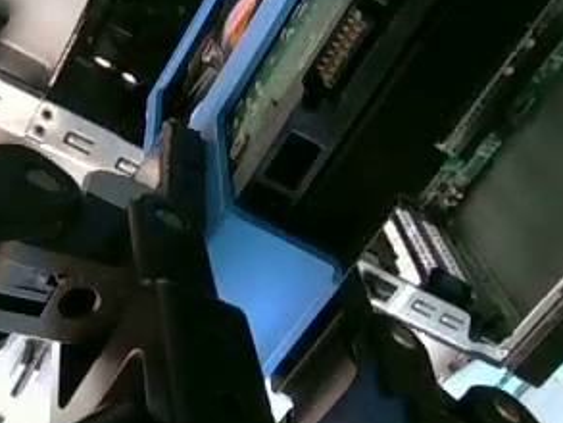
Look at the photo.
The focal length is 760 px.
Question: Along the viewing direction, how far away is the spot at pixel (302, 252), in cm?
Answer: Along the camera's viewing axis, the spot at pixel (302, 252) is 13.2 centimetres out.

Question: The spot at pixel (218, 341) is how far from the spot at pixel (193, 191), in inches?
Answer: The straight-line distance between the spot at pixel (193, 191) and the spot at pixel (218, 341) is 2.0 inches.

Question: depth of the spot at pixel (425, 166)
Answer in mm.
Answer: The depth of the spot at pixel (425, 166) is 133 millimetres.

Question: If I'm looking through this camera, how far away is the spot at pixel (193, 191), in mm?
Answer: Looking through the camera, the spot at pixel (193, 191) is about 136 millimetres away.

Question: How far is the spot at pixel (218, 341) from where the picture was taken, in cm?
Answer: Looking through the camera, the spot at pixel (218, 341) is about 8.9 centimetres away.

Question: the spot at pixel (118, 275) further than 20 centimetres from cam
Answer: no

